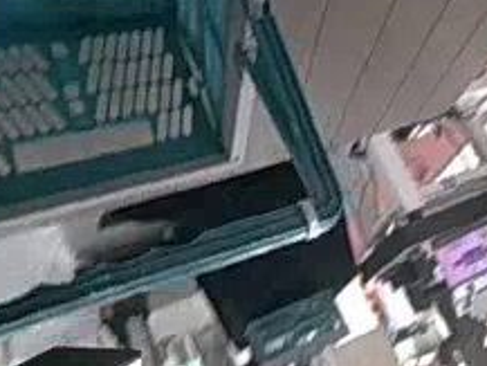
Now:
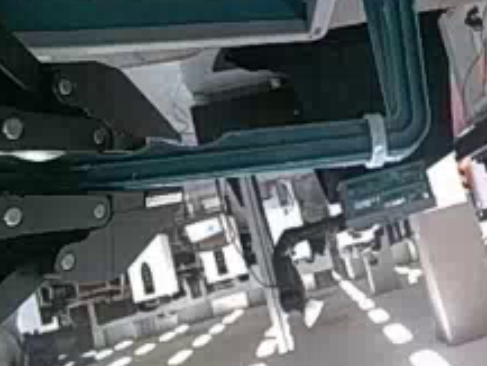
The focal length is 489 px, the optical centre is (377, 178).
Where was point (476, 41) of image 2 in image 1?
[363, 171]
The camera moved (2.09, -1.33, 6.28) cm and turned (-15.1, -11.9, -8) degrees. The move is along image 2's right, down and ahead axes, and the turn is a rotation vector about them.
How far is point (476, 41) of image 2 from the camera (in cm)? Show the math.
Match in image 1: (363, 171)
Lens distortion: small
Without the rotation = (363, 171) rotated by (15.1, 11.9, 8) degrees = (478, 43)
Shift in x = 478 - 476 = 2 px, too small to triangulate
Estimated depth ~ 231.0 cm
